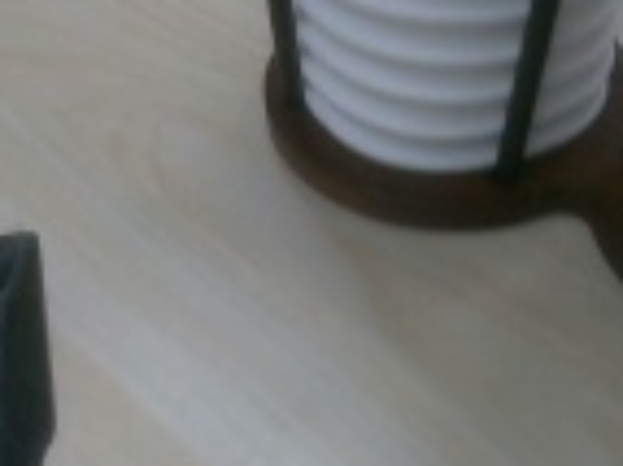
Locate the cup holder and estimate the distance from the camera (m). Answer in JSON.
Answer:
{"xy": [533, 185], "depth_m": 0.243}

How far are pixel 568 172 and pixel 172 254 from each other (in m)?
0.11

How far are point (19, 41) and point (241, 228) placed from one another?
0.12m

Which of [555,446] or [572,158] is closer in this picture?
[555,446]

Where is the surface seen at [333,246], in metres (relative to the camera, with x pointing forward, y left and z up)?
(0.250, -0.006, -0.003)

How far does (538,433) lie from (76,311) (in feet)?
0.38

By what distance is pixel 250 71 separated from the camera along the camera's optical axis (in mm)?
303

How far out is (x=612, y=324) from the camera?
226mm

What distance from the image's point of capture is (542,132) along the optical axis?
0.24 m

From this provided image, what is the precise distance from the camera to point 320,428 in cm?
21.3

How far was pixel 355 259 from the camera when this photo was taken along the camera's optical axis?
0.25 metres

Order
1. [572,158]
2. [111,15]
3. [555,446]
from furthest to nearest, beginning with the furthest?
1. [111,15]
2. [572,158]
3. [555,446]

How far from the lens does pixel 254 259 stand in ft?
0.82

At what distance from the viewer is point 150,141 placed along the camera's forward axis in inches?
11.16

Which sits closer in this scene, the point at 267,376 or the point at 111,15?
the point at 267,376

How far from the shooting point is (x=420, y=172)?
9.63 inches

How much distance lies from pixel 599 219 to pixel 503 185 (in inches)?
1.02

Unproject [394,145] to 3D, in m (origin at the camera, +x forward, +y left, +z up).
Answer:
(0.242, -0.021, 0.022)
